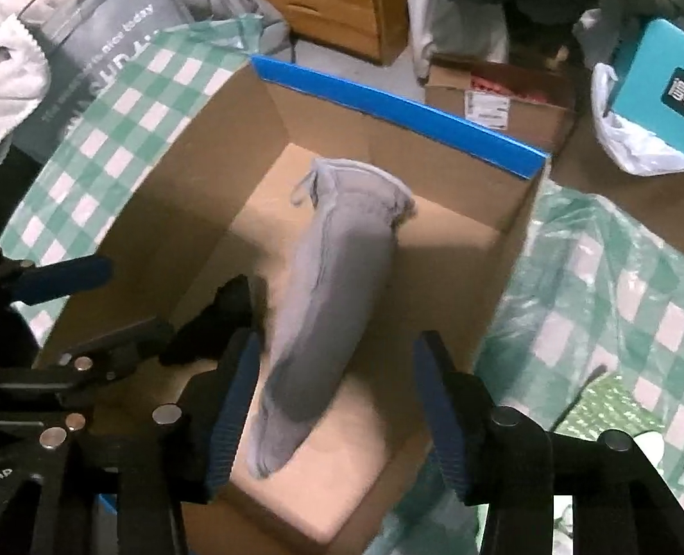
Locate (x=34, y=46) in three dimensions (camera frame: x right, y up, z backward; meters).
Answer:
(-0.363, 0.261, -0.297)

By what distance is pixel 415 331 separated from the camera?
0.291 m

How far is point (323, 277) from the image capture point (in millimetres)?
237

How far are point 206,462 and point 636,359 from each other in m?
0.323

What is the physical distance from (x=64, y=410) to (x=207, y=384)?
68mm

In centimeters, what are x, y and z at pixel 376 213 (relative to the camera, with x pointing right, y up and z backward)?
(2.2, 4.0, -24.4)

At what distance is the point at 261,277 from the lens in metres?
0.324

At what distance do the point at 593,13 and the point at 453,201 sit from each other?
412 mm

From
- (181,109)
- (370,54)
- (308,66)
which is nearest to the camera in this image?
(181,109)

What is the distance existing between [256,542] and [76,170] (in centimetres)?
45.2

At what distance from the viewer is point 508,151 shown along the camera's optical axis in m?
0.205

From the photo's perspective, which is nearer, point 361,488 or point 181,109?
point 361,488

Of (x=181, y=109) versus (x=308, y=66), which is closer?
(x=181, y=109)

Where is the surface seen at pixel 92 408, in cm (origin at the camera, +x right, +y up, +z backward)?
(-8.8, -4.9, -11.6)

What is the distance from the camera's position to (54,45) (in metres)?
0.351

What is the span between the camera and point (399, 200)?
25.2 cm

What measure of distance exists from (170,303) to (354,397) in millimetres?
172

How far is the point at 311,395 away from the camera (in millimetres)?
247

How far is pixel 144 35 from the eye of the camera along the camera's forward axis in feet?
1.480

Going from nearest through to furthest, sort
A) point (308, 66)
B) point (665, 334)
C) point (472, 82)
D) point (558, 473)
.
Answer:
point (558, 473) < point (665, 334) < point (472, 82) < point (308, 66)

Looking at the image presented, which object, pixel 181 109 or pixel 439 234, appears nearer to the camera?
pixel 439 234

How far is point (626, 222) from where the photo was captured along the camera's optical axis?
0.866ft

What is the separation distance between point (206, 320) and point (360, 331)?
0.115 m
